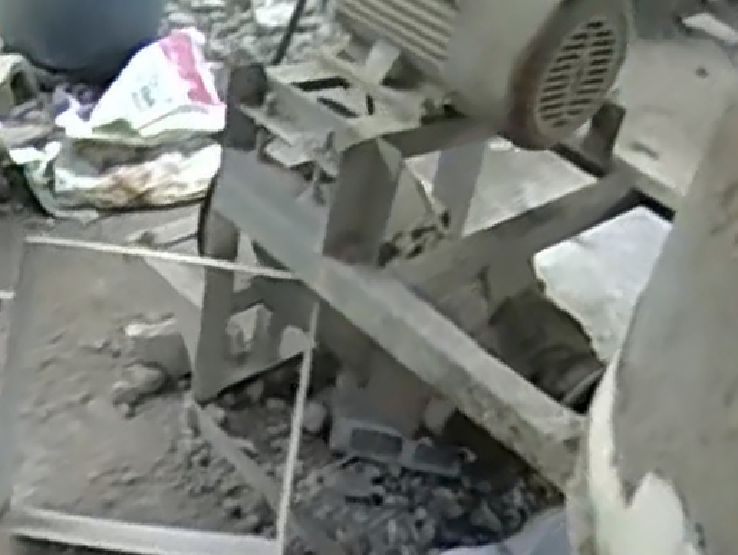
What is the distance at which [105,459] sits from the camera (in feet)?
6.734

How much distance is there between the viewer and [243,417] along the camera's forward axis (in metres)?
2.064

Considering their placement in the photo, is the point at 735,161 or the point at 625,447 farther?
the point at 625,447

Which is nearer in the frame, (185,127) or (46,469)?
(46,469)

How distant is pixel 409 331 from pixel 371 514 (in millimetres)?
536

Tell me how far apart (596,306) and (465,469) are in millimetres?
831

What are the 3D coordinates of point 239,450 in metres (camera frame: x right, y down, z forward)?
(-0.232, 0.309, 2.007)

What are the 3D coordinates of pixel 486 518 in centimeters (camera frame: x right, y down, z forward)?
(20.9, 43.2, 203.4)

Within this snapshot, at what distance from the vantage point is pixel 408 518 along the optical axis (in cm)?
197.2

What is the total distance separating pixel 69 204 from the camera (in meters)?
2.600

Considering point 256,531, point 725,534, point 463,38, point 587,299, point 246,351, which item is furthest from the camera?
point 587,299

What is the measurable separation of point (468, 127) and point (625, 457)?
63.0 centimetres

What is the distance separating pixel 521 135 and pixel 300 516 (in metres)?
0.725

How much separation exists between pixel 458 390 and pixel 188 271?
633 mm

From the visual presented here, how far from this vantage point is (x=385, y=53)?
1.696 metres

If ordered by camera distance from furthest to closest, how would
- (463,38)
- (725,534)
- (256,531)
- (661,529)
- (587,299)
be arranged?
1. (587,299)
2. (256,531)
3. (463,38)
4. (661,529)
5. (725,534)

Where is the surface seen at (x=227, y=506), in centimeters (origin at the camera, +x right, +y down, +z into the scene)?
(-24.7, 39.9, 195.6)

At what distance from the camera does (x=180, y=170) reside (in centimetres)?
285.2

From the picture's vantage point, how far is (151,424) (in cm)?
210.7

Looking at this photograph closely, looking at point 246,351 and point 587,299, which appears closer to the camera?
point 246,351

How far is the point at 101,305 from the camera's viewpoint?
2513mm

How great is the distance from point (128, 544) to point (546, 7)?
1045 mm

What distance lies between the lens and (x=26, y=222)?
252.9 cm
